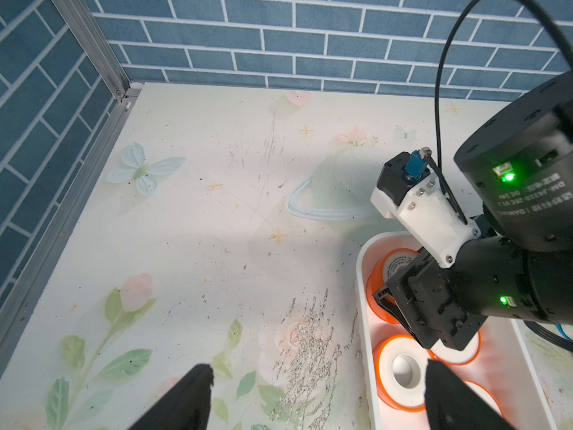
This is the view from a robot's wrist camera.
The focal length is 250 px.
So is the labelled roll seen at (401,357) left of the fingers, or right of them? right
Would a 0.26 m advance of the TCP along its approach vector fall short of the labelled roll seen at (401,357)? No
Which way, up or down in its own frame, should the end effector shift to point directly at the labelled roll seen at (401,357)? Down
